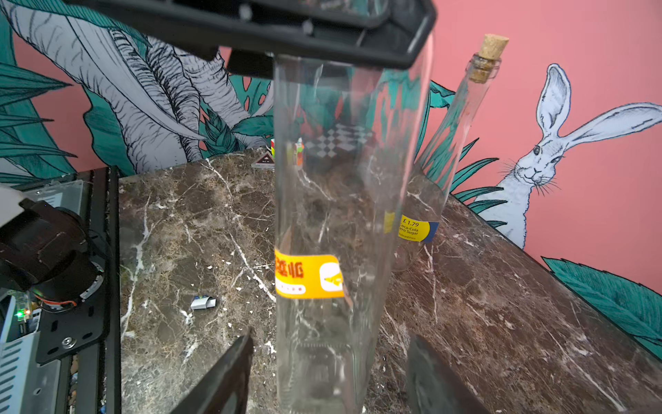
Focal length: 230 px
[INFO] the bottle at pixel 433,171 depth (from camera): 12.0 inches.
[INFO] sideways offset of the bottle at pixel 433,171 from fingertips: Right 5.3 inches.
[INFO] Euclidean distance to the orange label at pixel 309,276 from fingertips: 1.1 inches.
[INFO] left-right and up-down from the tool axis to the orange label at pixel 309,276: Left 0.3 inches / up 1.0 inches.
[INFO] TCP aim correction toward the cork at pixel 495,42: Right 5.9 inches / up 4.9 inches.
